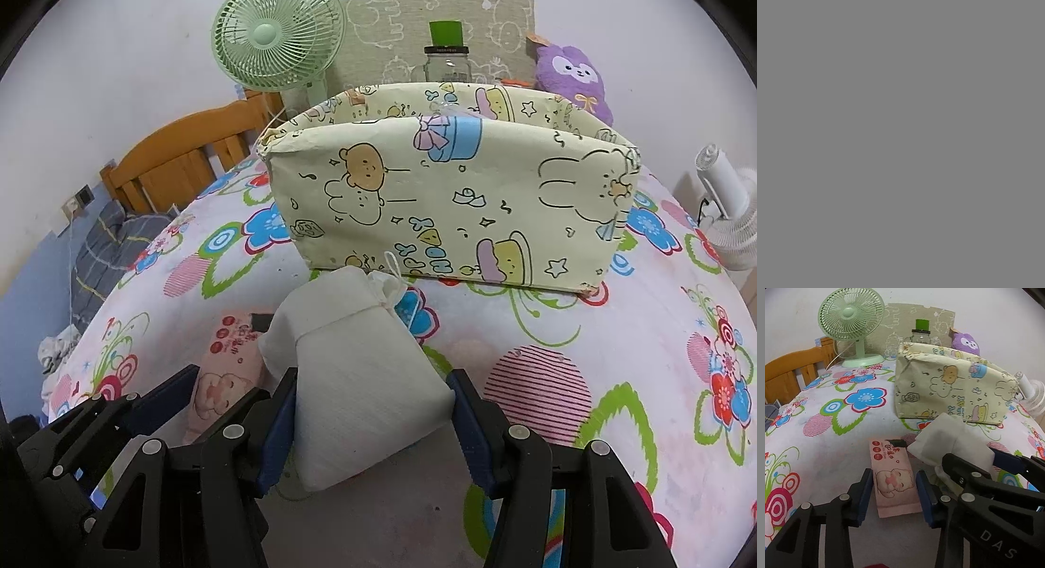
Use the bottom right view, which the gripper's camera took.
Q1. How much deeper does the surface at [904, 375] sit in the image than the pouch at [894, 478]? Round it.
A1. Around 3 centimeters, I think.

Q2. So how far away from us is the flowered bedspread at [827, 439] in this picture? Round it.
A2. 16 centimeters from the camera.

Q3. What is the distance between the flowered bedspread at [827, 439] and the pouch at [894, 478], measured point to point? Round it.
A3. Looks like 11 centimeters.

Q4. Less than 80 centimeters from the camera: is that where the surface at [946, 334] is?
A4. Yes

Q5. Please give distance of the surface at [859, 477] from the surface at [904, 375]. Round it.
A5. Around 12 centimeters, point to point.

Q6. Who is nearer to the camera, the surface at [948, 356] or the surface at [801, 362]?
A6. Should be the surface at [948, 356].

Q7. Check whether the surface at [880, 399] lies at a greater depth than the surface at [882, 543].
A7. Yes

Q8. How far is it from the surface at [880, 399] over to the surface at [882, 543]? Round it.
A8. Roughly 22 centimeters.

